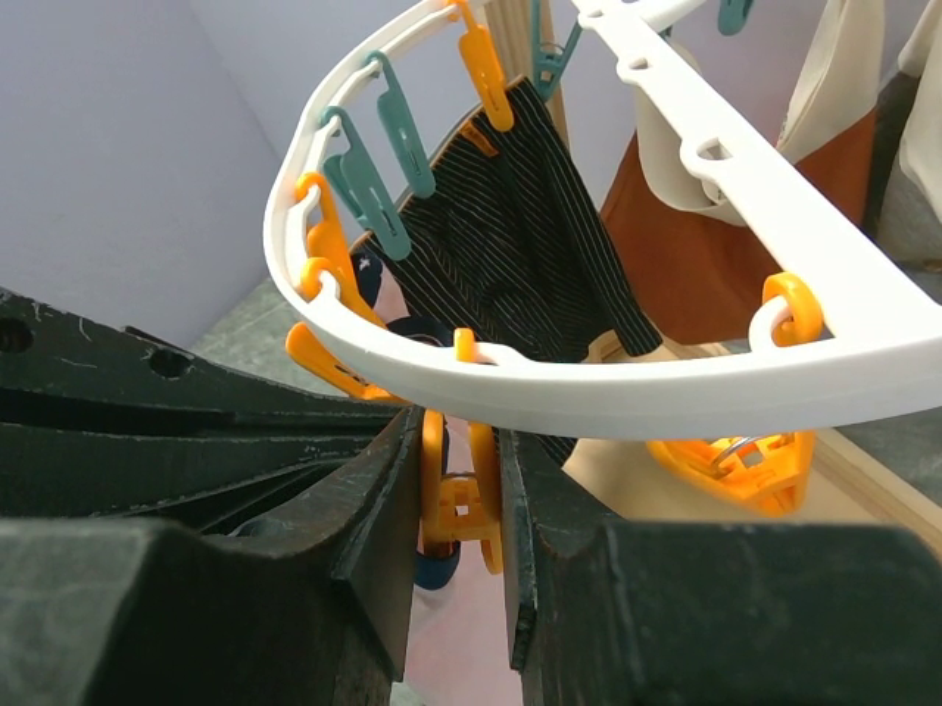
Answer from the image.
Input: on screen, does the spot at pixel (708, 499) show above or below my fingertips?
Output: below
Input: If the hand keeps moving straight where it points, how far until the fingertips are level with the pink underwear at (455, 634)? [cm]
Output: 5.2 centimetres
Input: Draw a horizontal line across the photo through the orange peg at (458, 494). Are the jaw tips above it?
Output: yes
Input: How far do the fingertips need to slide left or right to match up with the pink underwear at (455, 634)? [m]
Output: left by 0.019 metres
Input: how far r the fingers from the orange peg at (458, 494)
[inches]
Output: 0.9 inches
